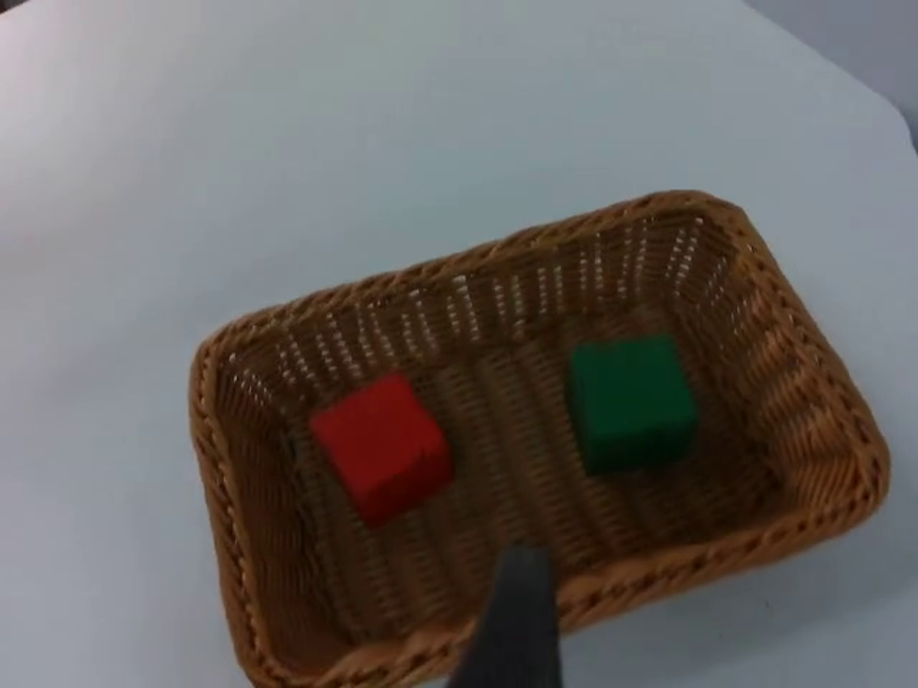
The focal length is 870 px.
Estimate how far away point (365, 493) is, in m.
0.395
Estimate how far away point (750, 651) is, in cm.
41.3
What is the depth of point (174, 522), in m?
0.454
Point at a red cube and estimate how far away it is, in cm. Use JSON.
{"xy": [383, 443], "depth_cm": 40.4}
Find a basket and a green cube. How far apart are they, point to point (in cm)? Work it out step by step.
Basket: at (336, 602), depth ≈ 42.1 cm
Green cube: at (633, 409), depth ≈ 40.7 cm
Gap in the image plane ≈ 16.8 cm
Depth gap = 42.1 - 40.7 = 1.4 cm
Total distance = √(gap in the image plane² + depth gap²) = √(16.8² + 1.4²) = 16.9 cm
